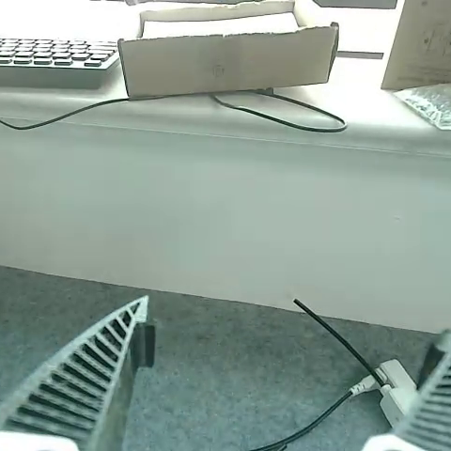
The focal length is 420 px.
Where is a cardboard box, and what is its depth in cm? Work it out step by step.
Location: (226, 56)
Edges: (120, 54), (337, 39)
Span in pixels = √((337 - 120)² + (54 - 39)²) = 218 px
Physical span ≈ 18.3 cm
Depth = focal length × physical span / span in pixels = 420 × 18.3 / 218 = 35.3 cm
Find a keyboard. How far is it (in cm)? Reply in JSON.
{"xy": [2, 48], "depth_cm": 44.1}
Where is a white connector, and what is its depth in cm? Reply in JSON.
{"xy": [396, 396], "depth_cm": 41.1}
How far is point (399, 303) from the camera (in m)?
0.492
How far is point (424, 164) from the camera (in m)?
0.380
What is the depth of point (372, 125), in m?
0.351
